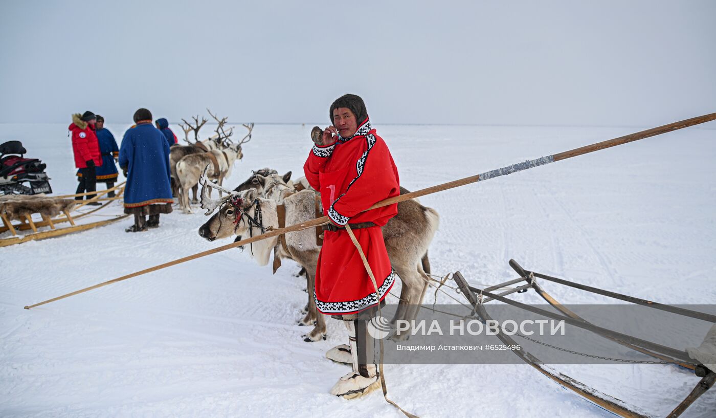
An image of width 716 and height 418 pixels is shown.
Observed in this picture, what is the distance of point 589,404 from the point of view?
7.86 feet

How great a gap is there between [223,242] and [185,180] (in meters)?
2.74

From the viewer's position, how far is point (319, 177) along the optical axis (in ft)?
8.39

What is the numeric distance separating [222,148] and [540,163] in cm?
1028

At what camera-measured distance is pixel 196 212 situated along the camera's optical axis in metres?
8.39

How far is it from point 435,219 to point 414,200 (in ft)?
1.03

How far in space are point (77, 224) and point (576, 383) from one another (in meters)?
8.53

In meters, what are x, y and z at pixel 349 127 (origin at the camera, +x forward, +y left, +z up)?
(2.35, 0.06, 0.54)

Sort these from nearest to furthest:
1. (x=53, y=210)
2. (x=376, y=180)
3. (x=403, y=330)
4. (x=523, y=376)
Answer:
(x=376, y=180), (x=523, y=376), (x=403, y=330), (x=53, y=210)

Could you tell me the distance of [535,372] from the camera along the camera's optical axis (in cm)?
280

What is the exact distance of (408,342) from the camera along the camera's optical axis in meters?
3.34

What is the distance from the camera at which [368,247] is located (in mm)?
2422

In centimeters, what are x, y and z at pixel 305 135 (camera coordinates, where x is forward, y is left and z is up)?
(3791, 553, 771)

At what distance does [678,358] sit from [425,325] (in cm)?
196

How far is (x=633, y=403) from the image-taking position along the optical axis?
2.43 meters

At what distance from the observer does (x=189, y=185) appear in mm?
8367

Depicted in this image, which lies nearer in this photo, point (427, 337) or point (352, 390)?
point (352, 390)

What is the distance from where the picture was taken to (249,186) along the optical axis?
17.1 ft

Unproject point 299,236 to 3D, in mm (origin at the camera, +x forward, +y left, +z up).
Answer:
(3506, 566, -264)

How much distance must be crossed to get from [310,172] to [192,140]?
95.1 ft

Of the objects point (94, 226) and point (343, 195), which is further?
point (94, 226)

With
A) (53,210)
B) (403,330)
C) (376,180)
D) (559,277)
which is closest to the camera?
(376,180)

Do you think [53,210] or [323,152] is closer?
[323,152]
